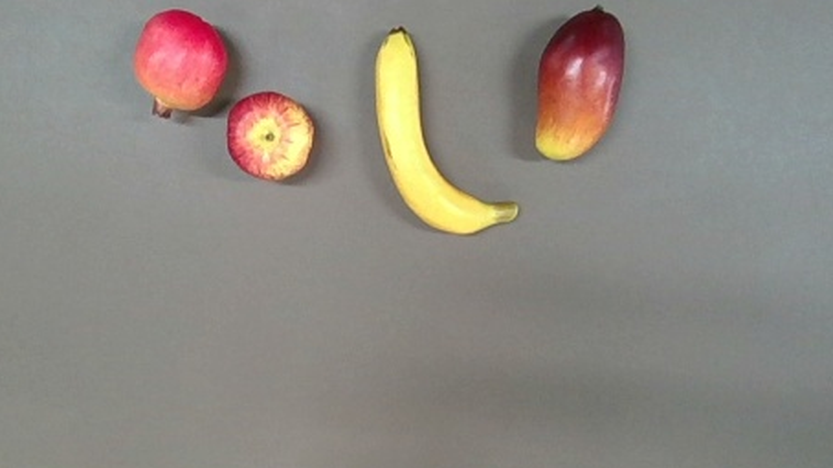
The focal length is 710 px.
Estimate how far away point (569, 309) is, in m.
0.661
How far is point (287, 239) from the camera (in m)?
0.663
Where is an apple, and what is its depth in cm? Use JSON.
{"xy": [272, 136], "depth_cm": 58.3}
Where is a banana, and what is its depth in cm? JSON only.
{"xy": [419, 142], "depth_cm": 60.5}
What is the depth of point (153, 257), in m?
0.672
